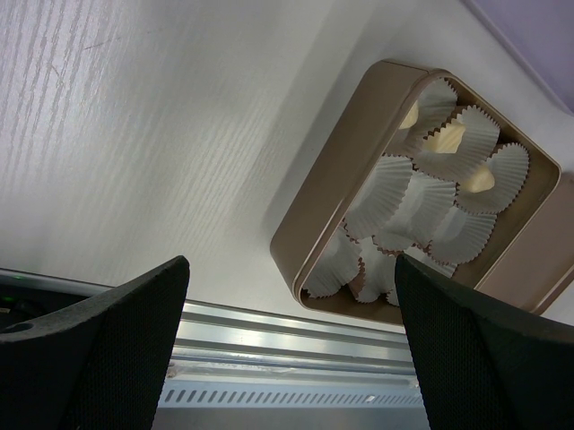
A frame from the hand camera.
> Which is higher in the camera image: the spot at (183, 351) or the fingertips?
The fingertips.
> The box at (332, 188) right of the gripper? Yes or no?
Yes.
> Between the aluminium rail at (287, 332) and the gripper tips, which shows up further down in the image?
The aluminium rail at (287, 332).
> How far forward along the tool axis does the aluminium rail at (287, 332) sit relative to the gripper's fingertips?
5.5 cm.
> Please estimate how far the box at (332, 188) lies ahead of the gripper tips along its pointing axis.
8.8 cm.
